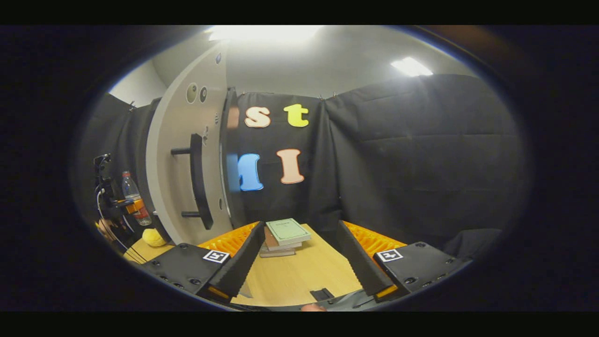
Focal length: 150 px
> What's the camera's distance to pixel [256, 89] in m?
1.065 m
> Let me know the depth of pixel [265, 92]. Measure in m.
1.087 m
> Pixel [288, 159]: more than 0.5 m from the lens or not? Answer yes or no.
yes
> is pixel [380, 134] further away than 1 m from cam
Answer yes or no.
no
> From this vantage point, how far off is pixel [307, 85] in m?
1.180 m
